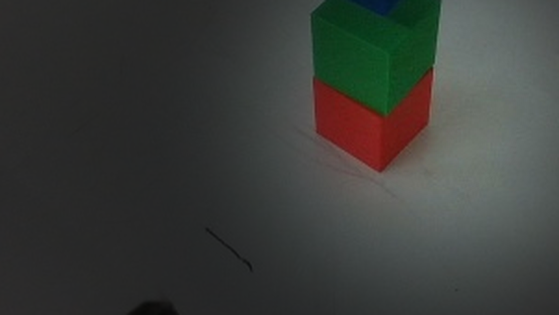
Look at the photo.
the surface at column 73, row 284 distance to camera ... 18 inches
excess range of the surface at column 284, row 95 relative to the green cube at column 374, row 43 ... 5 inches
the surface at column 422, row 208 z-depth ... 19 inches
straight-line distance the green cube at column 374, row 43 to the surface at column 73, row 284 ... 8 inches
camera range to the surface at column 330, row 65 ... 18 inches
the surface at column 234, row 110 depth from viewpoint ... 21 inches
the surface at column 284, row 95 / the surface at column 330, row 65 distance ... 4 inches
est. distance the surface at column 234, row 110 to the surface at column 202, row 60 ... 2 inches
